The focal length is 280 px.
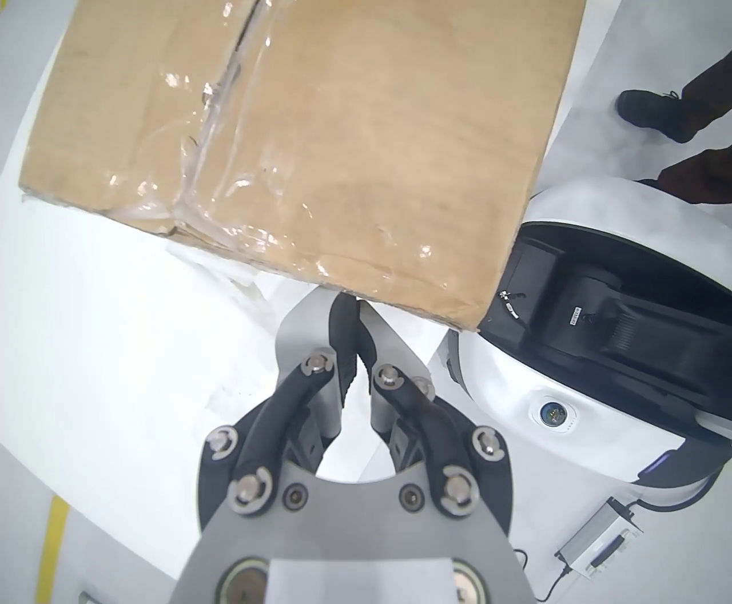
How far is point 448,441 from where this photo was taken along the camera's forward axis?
7.0 cm

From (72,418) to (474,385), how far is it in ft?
2.226

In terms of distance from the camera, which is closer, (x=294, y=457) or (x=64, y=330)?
(x=294, y=457)

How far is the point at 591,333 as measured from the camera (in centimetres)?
58.4

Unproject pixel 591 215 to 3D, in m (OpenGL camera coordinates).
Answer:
(0.455, 0.172, -0.505)

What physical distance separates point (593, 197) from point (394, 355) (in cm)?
65.6

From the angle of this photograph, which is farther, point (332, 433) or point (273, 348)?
point (273, 348)

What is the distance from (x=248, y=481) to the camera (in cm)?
6.0

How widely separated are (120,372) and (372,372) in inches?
14.22

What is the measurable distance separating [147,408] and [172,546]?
0.185 metres

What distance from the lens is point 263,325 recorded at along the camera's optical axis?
0.291 m

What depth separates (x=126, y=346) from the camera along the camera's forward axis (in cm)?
30.7

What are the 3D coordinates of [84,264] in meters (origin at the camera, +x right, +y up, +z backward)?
(-0.323, 0.048, -0.306)

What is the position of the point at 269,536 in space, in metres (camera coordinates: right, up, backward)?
(-0.018, -0.047, -0.053)

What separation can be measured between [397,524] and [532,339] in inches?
27.59

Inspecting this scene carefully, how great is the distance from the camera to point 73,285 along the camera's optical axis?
30.9cm

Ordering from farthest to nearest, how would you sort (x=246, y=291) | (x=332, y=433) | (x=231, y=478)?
(x=246, y=291)
(x=332, y=433)
(x=231, y=478)

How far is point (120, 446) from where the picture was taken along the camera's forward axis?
316mm

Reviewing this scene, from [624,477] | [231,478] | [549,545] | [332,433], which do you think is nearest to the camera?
[231,478]

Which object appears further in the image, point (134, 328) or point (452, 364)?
point (452, 364)

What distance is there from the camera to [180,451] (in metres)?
0.309

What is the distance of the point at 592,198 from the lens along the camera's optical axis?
512mm

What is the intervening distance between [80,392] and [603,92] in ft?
4.857
